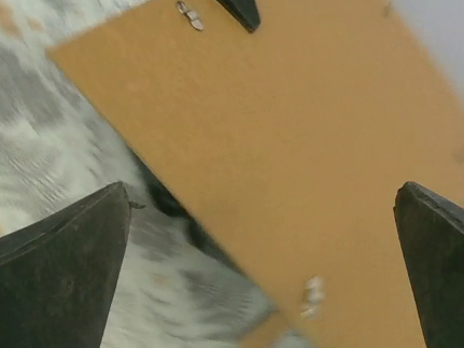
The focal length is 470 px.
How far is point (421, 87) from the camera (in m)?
0.475
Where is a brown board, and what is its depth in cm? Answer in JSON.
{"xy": [283, 120], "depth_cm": 30.1}
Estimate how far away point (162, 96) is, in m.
0.242
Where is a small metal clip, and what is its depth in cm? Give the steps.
Pixel: (314, 294)
Endpoints: (311, 318), (316, 276)
Apparent size = √((316 - 311)² + (318 - 276)²) = 42 px
True size ≈ 2.3 cm
Depth = focal length × true size / apparent size = 470 × 2.3 / 42 = 25.7 cm
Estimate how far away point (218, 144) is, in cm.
25.5
